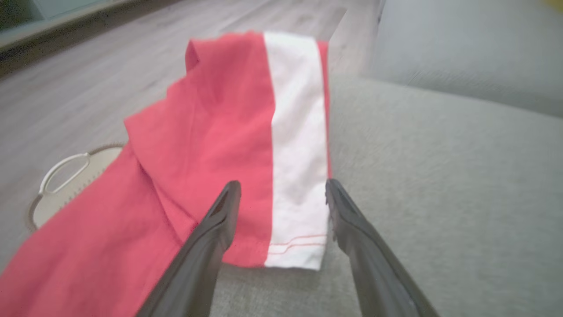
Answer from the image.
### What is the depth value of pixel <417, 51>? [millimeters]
~398 mm

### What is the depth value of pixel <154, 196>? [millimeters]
~133 mm

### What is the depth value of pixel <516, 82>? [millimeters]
~323 mm

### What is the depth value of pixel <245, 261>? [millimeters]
~107 mm

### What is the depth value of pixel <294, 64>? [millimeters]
~139 mm

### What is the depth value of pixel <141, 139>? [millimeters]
~150 mm

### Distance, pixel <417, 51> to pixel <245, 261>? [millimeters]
~482 mm

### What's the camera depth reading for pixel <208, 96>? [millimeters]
~157 mm

